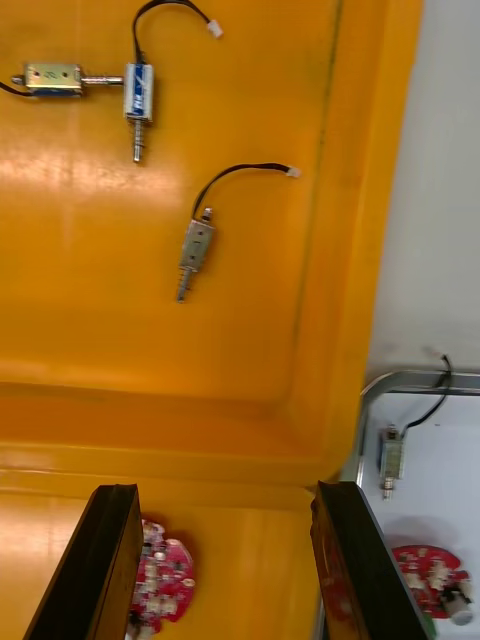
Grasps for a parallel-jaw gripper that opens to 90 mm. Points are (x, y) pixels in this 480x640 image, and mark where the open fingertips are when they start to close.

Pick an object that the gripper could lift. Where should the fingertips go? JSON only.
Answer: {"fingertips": [[360, 465], [408, 463]]}

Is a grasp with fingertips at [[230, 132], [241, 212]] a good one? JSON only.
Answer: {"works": true}

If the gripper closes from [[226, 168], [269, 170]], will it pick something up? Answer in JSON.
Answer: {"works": false, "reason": "too_narrow"}

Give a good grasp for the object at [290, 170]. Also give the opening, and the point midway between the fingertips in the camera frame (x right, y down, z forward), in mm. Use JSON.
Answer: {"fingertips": [[243, 147], [252, 191]], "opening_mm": 27, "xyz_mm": [11, -86, 241]}

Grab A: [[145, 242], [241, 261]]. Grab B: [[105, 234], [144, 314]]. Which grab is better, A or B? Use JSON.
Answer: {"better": "A", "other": "misses"}

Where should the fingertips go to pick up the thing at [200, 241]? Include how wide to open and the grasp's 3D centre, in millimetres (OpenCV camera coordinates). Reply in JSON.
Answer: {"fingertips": [[164, 245], [219, 265]], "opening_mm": 36, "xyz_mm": [-24, -34, 244]}

